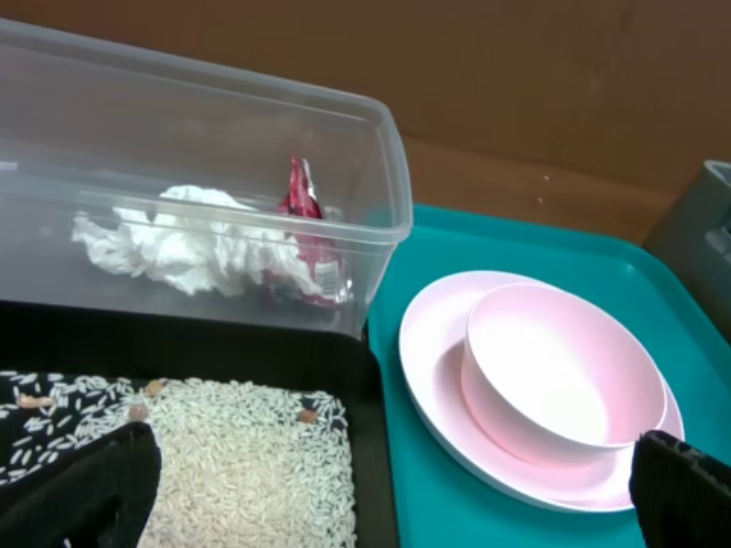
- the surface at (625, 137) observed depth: 615 mm
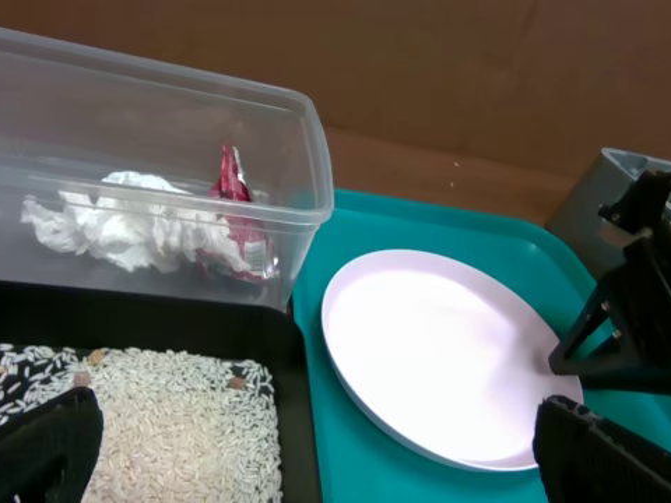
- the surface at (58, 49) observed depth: 331 mm
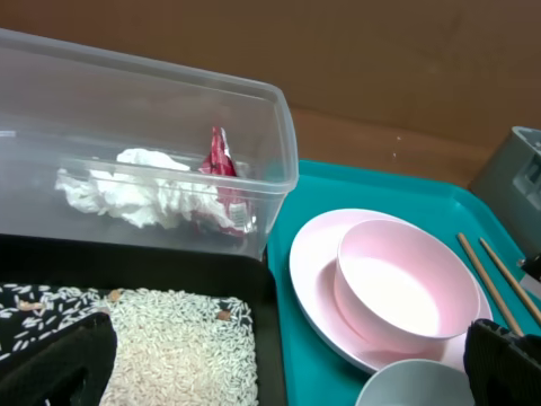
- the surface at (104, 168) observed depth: 235 mm
